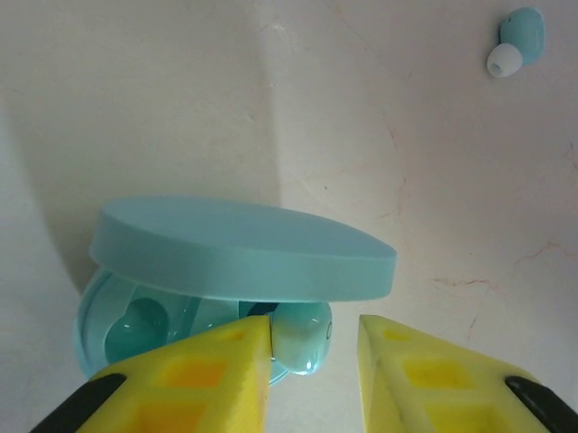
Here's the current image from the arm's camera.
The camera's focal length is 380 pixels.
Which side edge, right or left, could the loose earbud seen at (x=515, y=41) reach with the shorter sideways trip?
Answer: right
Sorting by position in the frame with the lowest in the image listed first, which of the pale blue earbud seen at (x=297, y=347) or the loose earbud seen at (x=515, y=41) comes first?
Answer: the pale blue earbud
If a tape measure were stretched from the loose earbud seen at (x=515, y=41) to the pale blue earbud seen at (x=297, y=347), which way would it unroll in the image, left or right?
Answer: left
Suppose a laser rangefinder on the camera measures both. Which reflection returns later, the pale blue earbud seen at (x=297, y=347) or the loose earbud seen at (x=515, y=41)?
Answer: the loose earbud
